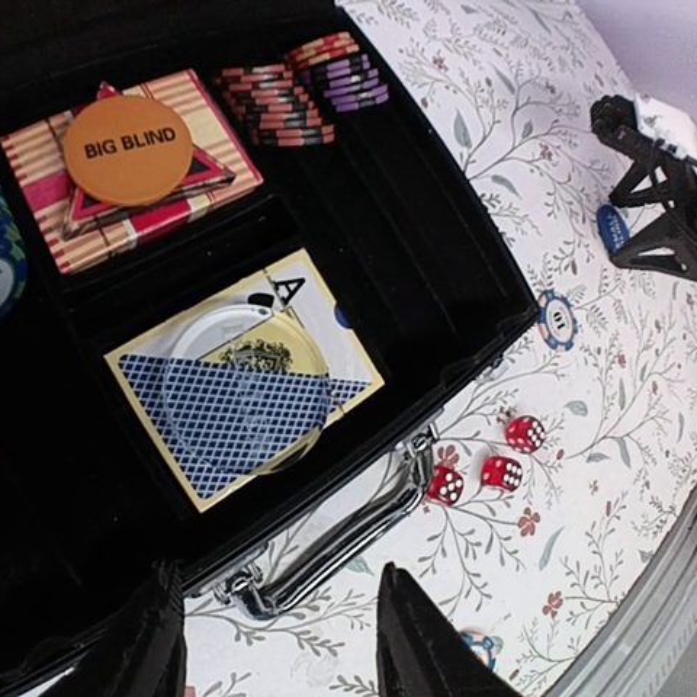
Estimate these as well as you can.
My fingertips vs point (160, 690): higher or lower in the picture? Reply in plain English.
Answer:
In the picture, the fingertips appear higher than point (160, 690).
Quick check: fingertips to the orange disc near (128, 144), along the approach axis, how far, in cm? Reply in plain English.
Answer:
In the gripper's forward direction, the gap from the tips to the orange disc near (128, 144) measures 11.8cm.
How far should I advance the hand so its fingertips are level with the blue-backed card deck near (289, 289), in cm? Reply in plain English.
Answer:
The blue-backed card deck near (289, 289) lies ahead of the gripper tips, along the gripper axis, by 12.0cm.
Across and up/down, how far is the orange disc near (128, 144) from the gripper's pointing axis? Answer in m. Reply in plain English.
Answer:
The in-plane displacement from the gripper axis to the orange disc near (128, 144) amounts to 0.056m to the left and 0.081m up.
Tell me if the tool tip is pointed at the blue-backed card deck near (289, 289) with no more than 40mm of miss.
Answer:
Yes.
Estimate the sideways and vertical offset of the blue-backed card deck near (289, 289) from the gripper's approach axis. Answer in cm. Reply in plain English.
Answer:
To center the blue-backed card deck near (289, 289) on the tool axis, the gripper moves 0.3cm to the right and 2.3cm up.
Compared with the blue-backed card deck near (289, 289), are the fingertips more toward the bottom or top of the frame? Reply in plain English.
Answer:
The fingertips are closer to the bottom edge than the blue-backed card deck near (289, 289).
